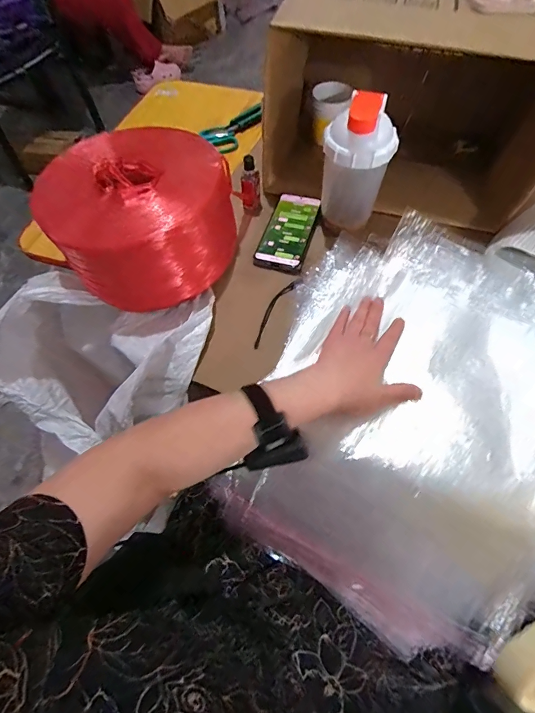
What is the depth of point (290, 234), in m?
0.62
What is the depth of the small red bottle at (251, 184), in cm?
62.4
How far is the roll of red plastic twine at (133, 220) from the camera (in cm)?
56.5
